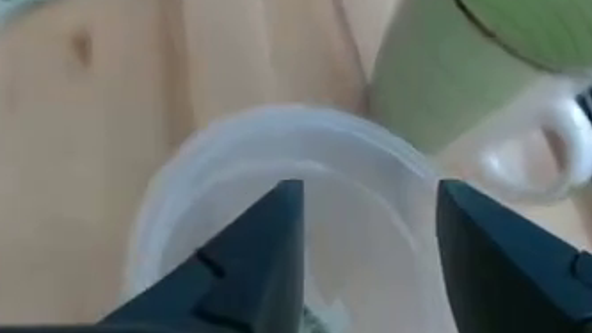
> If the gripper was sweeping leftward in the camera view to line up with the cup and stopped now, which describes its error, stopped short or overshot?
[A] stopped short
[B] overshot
[B] overshot
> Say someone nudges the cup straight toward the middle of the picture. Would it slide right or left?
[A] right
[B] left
[B] left
